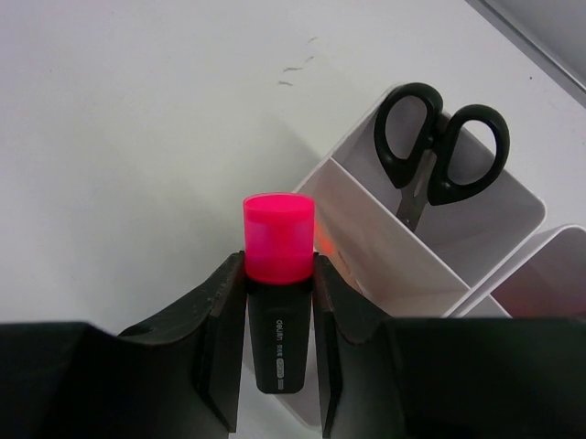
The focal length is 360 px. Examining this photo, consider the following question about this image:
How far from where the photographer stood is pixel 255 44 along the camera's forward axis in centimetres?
32.7

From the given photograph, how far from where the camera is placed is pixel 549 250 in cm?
17.9

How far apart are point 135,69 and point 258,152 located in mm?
126

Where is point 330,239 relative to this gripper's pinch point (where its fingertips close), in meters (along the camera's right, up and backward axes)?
(0.027, 0.007, -0.065)

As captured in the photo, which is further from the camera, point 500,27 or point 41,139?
point 500,27

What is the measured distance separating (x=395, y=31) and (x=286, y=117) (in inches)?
6.10

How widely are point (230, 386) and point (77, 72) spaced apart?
30.5 cm

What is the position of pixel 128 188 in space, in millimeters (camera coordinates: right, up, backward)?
(-128, 23, -271)

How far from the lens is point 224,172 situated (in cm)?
28.8

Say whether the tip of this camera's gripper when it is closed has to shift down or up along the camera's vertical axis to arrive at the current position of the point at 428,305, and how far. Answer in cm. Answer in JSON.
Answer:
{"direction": "down", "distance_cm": 2.7}

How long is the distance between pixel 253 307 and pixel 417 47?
1.093 ft

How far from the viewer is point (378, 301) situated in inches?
10.32

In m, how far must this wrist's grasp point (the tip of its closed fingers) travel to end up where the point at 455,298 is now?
0.09

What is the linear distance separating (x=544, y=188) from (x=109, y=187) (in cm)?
37.9

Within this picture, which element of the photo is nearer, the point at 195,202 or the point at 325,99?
the point at 195,202

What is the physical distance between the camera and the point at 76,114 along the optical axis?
281mm

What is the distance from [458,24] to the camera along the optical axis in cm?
37.4

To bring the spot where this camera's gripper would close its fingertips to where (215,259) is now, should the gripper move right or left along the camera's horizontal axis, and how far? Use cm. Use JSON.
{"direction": "left", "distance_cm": 5.3}

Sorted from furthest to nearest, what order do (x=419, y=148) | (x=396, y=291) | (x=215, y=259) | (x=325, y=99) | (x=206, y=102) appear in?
(x=325, y=99) > (x=206, y=102) > (x=215, y=259) > (x=396, y=291) > (x=419, y=148)

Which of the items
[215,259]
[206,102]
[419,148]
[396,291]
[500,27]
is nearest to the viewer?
[419,148]

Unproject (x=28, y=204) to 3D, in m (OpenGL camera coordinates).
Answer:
(-0.193, 0.011, -0.256)

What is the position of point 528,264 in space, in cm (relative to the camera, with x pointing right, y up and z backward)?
(12.8, -2.5, -19.6)

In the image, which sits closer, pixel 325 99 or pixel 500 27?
pixel 325 99

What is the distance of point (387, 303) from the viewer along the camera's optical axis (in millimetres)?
245

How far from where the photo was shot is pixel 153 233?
26.5 centimetres

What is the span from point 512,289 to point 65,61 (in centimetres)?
37.2

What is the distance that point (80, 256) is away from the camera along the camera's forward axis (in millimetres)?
252
